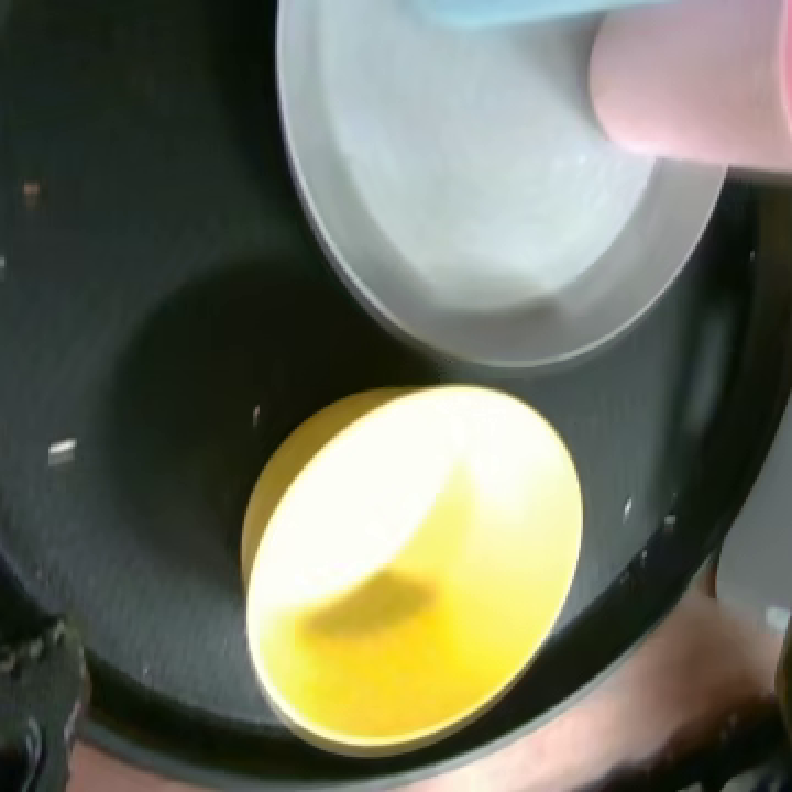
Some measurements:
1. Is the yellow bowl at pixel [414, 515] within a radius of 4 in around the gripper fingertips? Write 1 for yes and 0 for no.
0
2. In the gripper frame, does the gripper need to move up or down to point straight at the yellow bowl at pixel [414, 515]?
down
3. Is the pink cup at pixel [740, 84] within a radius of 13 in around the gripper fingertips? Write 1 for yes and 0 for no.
1
